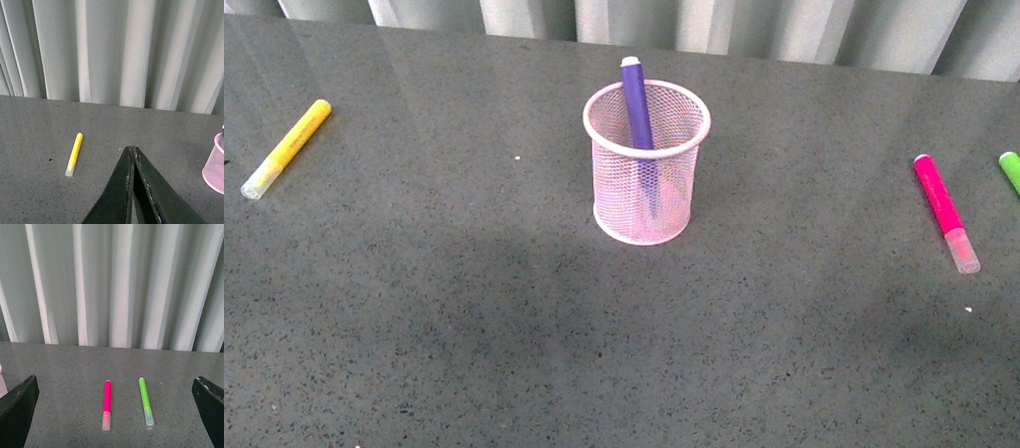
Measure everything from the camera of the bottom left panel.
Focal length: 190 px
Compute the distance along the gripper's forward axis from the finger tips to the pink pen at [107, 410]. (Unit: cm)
19.9 cm.
